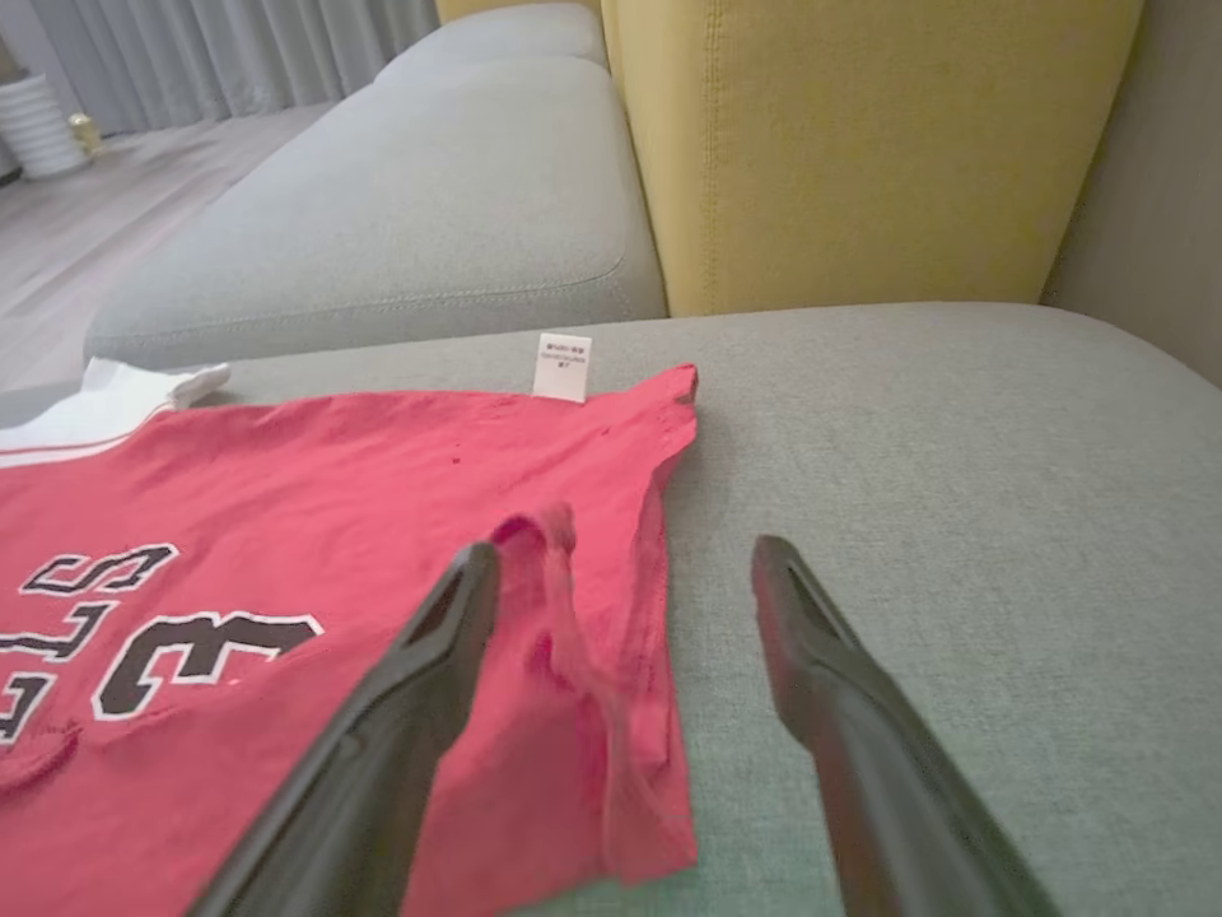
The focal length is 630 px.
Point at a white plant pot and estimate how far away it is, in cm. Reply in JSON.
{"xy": [19, 106], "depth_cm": 244.7}
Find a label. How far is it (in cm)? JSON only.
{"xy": [561, 348], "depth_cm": 30.5}
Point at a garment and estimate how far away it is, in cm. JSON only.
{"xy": [143, 568], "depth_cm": 24.5}
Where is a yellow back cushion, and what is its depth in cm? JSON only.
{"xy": [867, 131], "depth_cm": 41.3}
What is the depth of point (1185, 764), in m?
0.176
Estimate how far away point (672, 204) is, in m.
0.521
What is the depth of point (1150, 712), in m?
0.188
